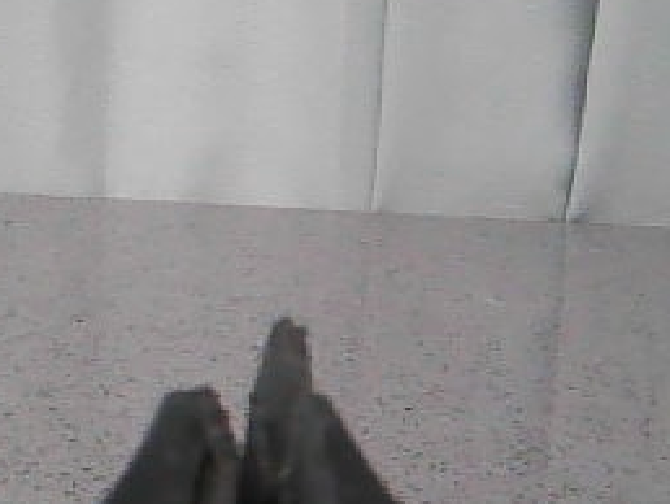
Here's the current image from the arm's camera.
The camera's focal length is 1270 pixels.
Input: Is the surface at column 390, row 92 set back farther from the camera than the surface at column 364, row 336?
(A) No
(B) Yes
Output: B
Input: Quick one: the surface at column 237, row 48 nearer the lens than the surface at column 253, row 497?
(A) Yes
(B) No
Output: B
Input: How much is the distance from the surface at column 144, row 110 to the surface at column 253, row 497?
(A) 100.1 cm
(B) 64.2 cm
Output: B
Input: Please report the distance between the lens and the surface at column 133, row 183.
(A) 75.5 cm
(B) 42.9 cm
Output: A
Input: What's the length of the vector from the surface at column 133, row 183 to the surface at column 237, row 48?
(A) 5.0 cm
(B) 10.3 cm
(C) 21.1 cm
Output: B
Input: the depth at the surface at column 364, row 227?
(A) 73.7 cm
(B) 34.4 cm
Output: A
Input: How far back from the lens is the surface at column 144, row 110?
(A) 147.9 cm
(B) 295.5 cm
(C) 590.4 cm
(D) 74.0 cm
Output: D
